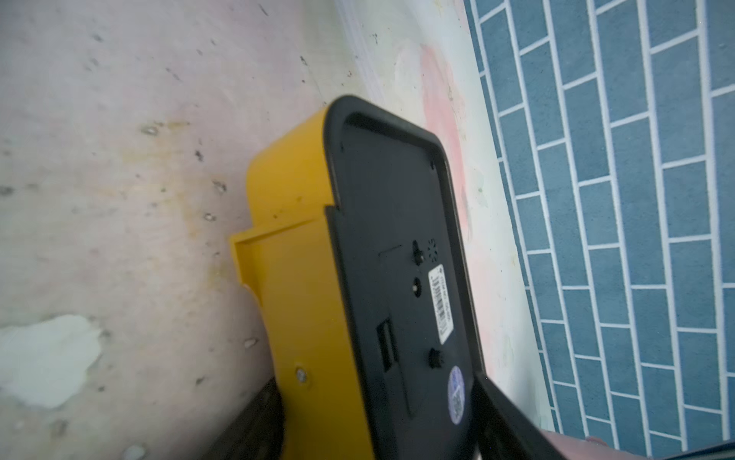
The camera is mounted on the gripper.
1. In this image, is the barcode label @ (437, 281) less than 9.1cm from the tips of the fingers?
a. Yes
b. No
a
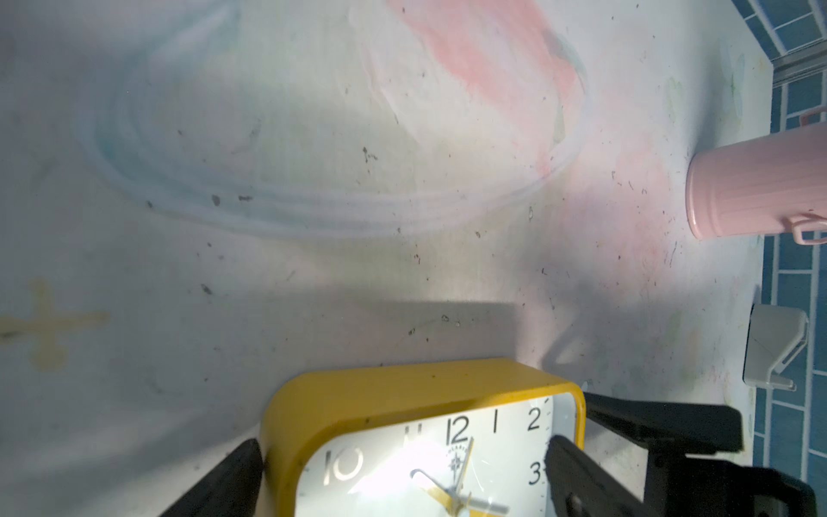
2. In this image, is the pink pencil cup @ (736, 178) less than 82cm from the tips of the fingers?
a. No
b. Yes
b
